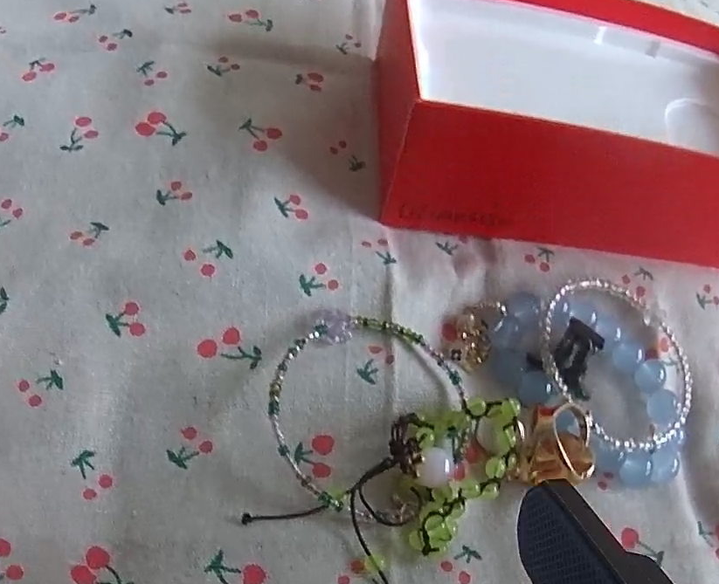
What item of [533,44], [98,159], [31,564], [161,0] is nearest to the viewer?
[31,564]

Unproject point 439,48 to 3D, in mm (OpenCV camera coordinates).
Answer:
(31, -88, 221)

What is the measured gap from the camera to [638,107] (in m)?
0.227

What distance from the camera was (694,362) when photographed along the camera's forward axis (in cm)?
21.5

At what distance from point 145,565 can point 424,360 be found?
101 millimetres

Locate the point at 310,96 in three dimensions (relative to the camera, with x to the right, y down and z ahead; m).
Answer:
(-0.018, -0.076, 0.242)

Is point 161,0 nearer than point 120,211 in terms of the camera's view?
No

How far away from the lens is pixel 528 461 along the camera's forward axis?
18.0 cm

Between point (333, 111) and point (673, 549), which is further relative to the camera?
point (333, 111)

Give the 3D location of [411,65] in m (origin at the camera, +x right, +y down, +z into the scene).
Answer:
(0.018, -0.069, 0.187)

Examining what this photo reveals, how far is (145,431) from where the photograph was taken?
17.1 cm

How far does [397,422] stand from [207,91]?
14.1cm

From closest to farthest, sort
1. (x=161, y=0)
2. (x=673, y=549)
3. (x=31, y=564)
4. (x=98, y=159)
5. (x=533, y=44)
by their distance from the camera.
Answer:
(x=31, y=564), (x=673, y=549), (x=98, y=159), (x=533, y=44), (x=161, y=0)

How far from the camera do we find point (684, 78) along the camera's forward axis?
9.61 inches

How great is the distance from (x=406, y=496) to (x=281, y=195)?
106mm

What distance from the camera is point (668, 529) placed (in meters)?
0.180

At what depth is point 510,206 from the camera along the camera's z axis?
0.696ft

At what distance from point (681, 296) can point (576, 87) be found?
8.8 cm

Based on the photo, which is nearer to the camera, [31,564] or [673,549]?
[31,564]

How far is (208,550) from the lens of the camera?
156 millimetres

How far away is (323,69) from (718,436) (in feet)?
0.680

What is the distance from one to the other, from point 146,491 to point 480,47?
0.190 m

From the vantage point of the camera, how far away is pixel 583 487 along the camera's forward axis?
0.185 meters
